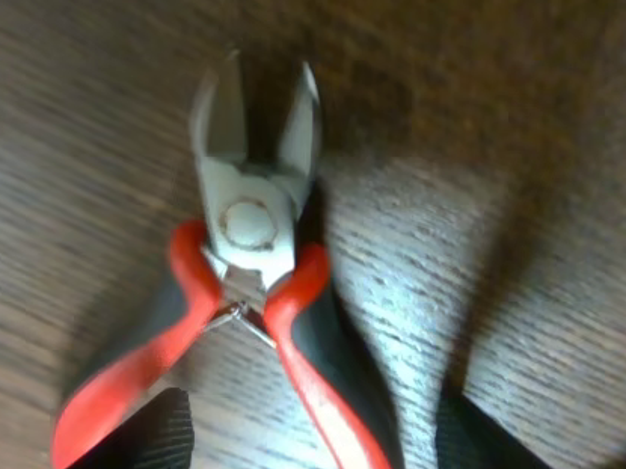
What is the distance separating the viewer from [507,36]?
6.2cm

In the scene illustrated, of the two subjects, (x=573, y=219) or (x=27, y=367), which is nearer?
(x=573, y=219)

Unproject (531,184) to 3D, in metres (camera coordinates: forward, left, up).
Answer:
(0.071, -0.032, 0.007)

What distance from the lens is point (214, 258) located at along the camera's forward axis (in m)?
0.075

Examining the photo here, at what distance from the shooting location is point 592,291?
79 millimetres

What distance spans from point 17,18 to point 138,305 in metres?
0.050

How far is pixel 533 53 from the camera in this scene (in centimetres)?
6.2

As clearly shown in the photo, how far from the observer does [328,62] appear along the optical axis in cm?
6.5

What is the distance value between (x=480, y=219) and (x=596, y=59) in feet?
0.085

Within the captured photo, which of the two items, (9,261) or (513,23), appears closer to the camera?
(513,23)

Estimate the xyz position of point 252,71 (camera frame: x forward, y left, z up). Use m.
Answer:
(0.067, 0.008, 0.022)

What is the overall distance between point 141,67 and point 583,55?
0.059 meters

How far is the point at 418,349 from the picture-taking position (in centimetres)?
8.9

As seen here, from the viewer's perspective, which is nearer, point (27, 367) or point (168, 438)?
point (168, 438)

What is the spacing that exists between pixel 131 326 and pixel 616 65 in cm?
8.5

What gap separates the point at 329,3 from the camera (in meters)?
0.062

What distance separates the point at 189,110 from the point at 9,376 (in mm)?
77

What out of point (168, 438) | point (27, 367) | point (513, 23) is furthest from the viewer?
point (27, 367)

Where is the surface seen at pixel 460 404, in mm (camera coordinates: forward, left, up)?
(84, -25, -29)

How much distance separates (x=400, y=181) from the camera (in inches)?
2.87

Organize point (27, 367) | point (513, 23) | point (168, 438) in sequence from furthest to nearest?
point (27, 367) → point (168, 438) → point (513, 23)

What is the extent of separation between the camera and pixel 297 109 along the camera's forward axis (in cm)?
6.7
